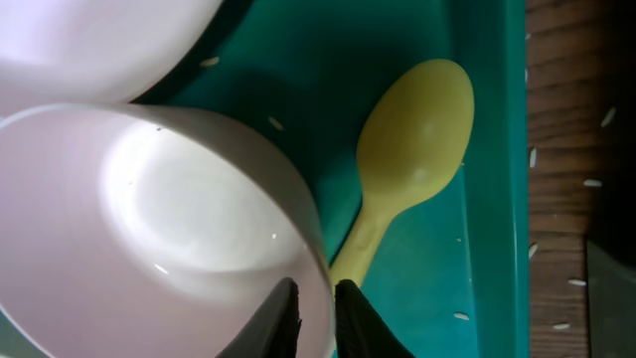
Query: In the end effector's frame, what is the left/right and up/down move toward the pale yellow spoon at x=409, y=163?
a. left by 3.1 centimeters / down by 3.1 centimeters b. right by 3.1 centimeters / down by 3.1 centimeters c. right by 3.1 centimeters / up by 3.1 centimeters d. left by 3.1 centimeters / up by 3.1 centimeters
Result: c
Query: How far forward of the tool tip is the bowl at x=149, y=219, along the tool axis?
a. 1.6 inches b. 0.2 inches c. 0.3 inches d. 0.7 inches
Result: a
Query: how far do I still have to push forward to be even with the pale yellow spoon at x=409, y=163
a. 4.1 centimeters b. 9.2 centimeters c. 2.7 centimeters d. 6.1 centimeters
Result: c
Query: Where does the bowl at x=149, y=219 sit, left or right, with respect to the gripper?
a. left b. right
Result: a
